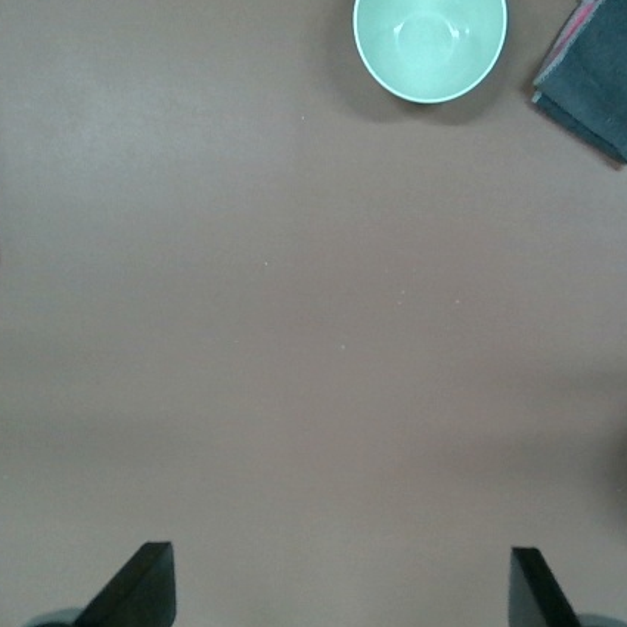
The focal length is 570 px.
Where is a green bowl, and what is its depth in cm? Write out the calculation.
Position in the image: (428, 47)
Edge pixels: (359, 49), (500, 49)
Apparent size = 500 - 359 = 141 px
Actual size: about 11.4 cm
Distance = focal length * actual size / apparent size = 570 * 11.4 / 141 = 46.1 cm
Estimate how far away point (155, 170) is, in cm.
51.5
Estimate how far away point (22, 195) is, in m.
0.519
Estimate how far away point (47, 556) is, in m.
0.601
